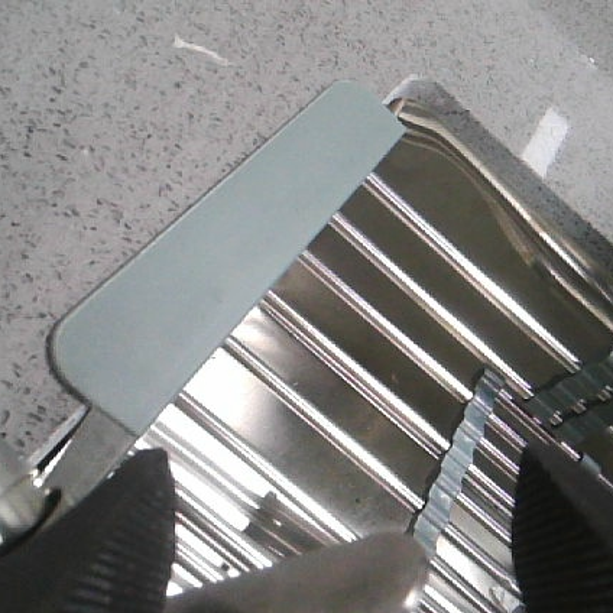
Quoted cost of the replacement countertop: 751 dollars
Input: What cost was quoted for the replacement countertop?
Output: 751 dollars
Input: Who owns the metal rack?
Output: The photo can't tell me who owns the rack.
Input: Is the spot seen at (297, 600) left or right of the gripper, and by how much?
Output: left 0.8 cm
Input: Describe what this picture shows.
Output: A shiny metal rack or tray with parallel bars sits on a pale speckled counter, with a flat grey-green piece along one edge. Bluish wavy strips cross some of the bars at the right. Two dark ribbed gripper fingers and a blurry metallic shape are close to the camera at the bottom.
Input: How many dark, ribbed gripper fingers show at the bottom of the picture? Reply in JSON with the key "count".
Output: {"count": 2}
